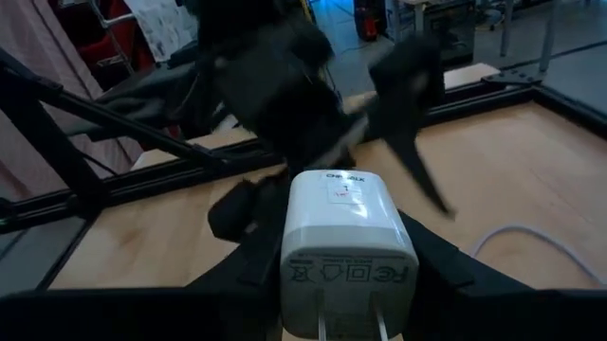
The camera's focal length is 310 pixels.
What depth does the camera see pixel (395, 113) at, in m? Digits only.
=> 0.186
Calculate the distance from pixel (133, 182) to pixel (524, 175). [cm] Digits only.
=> 58.5
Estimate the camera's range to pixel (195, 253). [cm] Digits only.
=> 37.7
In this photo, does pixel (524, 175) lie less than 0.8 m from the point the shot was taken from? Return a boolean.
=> true
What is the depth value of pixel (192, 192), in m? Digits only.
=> 0.489
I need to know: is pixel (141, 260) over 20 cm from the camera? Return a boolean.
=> true
